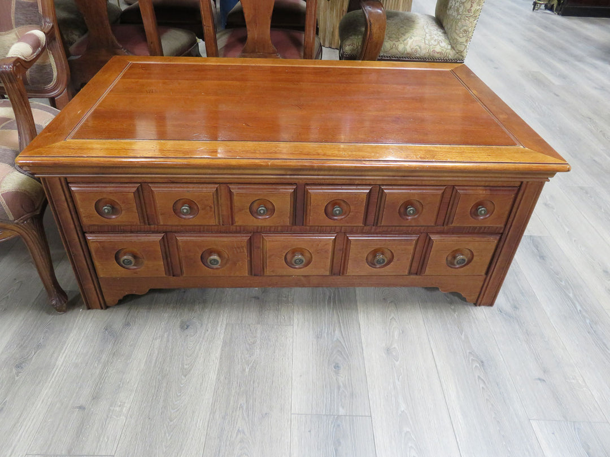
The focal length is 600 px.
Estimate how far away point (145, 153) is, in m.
1.28
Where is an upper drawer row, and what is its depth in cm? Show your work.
Position in the image: (287, 205)
Edges: (76, 205), (512, 205)
Size in pixels = 512 - 76 = 436 px
Actual size ≈ 98.9 cm
Distance from the camera = focal length * actual size / size in pixels = 600 * 98.9 / 436 = 136.1 cm
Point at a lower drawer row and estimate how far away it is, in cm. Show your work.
Position in the image: (287, 254)
Edges: (92, 254), (492, 254)
Size in pixels = 492 - 92 = 400 px
Actual size ≈ 96.7 cm
Distance from the camera = focal length * actual size / size in pixels = 600 * 96.7 / 400 = 145.1 cm
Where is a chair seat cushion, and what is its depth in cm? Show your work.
Position in the image: (140, 42)
Edges: (70, 47), (196, 39)
Size in pixels = sqrt((196 - 70)^2 + (47 - 39)^2) = 126 px
Actual size ≈ 43.5 cm
Distance from the camera = focal length * actual size / size in pixels = 600 * 43.5 / 126 = 207.1 cm
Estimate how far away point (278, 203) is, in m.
1.36
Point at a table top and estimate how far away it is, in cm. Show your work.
Position in the image: (287, 121)
Edges: (60, 116), (569, 167)
Size in pixels = sqrt((569 - 60)^2 + (167 - 116)^2) = 512 px
Actual size ≈ 120.6 cm
Distance from the camera = focal length * actual size / size in pixels = 600 * 120.6 / 512 = 141.3 cm
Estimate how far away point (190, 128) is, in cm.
136.5
